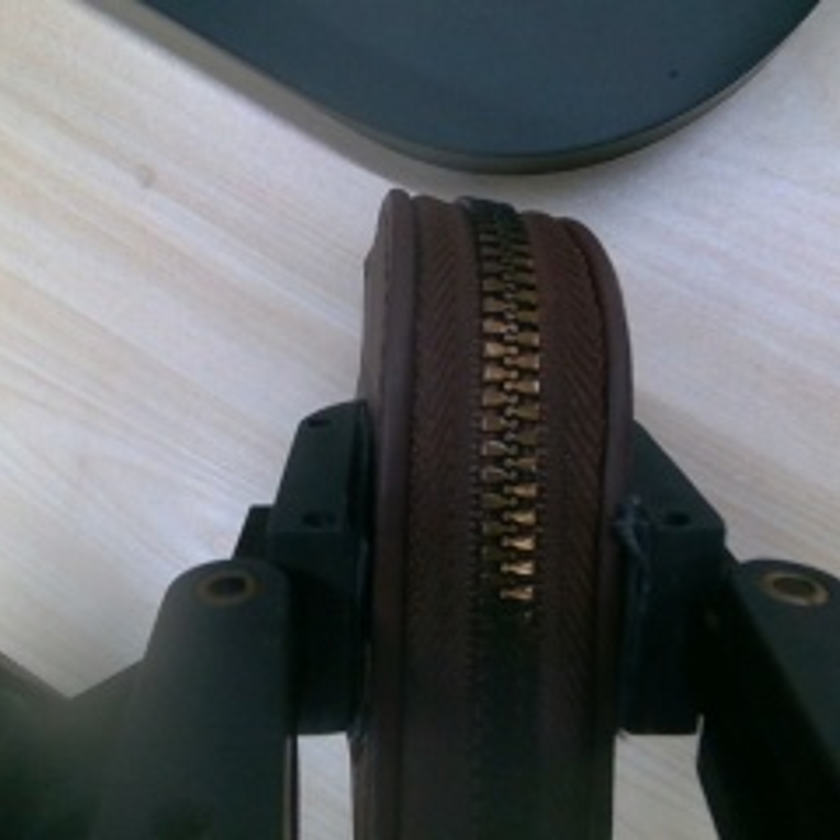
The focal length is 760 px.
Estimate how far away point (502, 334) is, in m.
0.084
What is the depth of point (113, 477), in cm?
21.8
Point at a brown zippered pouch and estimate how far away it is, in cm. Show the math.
Location: (495, 369)
Opposite edges: (375, 515), (606, 522)
Size in the image = sqrt((606 - 375)^2 + (522 - 515)^2) = 231 px
Actual size: about 2.5 cm
Distance from the camera = focal length * actual size / size in the image = 760 * 2.5 / 231 = 8.2 cm
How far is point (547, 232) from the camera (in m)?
0.095
